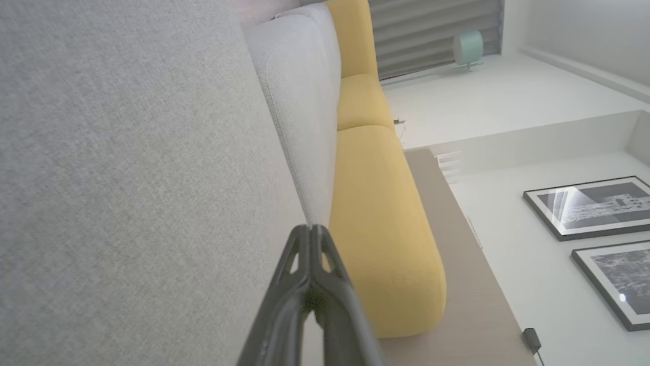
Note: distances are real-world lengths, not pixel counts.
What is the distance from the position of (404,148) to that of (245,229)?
1.94 m

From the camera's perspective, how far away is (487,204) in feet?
6.08

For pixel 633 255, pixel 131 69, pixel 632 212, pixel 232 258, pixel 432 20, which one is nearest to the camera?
pixel 131 69

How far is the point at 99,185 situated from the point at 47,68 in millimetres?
59

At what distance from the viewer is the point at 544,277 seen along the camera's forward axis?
53.15 inches

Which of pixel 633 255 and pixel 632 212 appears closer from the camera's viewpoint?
pixel 633 255

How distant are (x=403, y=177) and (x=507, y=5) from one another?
3.11 metres

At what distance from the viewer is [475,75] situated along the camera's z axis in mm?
3068

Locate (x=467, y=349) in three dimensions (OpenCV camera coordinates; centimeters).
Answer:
(44.0, 51.4, 89.9)

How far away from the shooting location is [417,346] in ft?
3.08

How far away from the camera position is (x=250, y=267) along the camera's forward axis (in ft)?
0.93

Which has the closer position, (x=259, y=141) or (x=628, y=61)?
(x=259, y=141)

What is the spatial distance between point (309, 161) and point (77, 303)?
2.095 ft

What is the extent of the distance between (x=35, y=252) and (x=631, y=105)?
9.145 feet

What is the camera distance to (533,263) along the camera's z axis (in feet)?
4.67

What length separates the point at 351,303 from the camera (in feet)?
0.23

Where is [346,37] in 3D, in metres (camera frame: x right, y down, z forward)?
(0.181, -1.254, 2.696)

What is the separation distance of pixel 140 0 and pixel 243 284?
23.4 cm

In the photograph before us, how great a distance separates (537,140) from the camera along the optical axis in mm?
2007

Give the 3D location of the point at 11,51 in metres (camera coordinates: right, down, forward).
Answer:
(-0.134, -0.057, 0.119)

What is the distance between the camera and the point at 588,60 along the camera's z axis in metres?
2.58

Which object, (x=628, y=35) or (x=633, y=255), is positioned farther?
(x=628, y=35)

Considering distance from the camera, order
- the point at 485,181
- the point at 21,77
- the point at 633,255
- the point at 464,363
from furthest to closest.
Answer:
the point at 485,181 > the point at 633,255 > the point at 464,363 > the point at 21,77
